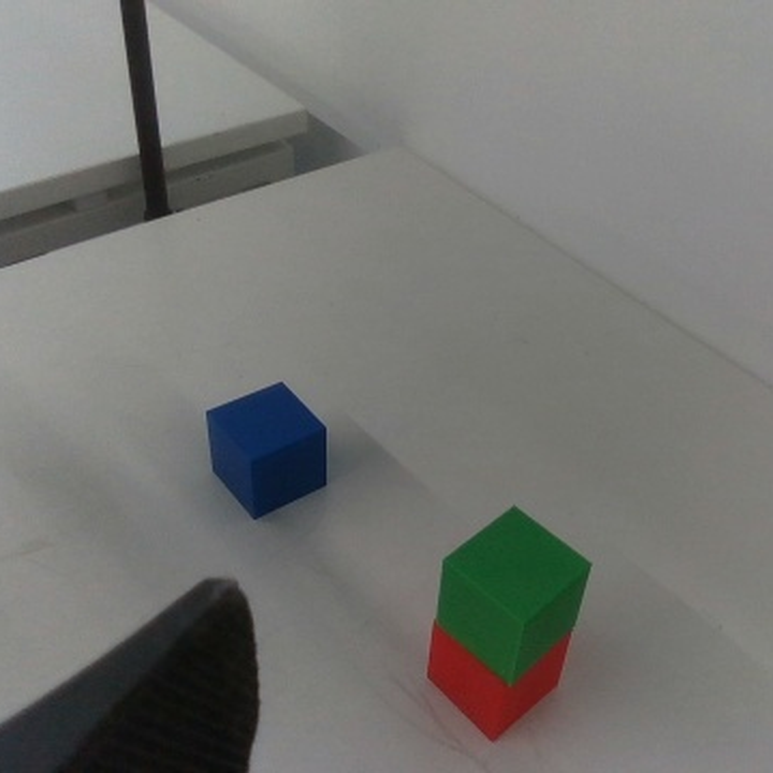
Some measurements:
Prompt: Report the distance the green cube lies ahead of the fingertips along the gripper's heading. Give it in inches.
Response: 11.3

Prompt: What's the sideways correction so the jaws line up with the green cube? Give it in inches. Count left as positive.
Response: +0.1

